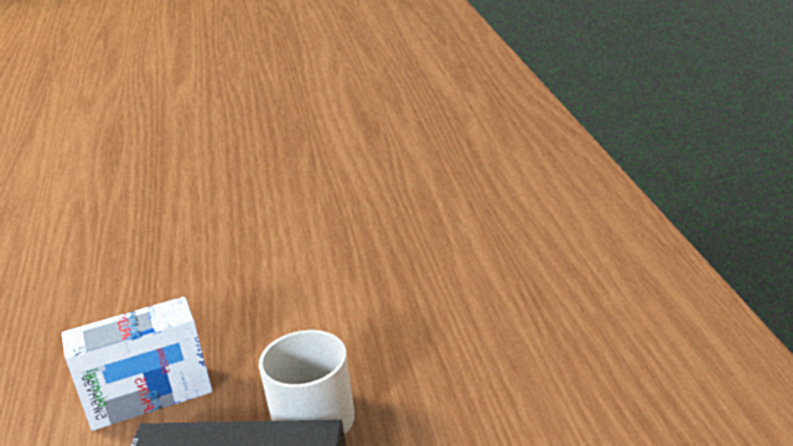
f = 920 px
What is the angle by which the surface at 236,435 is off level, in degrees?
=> 0°.
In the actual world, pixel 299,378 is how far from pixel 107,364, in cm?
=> 10.9 cm.
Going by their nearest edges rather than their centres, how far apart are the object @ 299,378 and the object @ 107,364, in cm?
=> 4.7 cm.
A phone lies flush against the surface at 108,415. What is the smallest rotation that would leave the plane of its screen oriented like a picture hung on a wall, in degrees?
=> 0°.
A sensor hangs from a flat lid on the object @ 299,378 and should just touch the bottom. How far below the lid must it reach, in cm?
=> 4.0 cm.
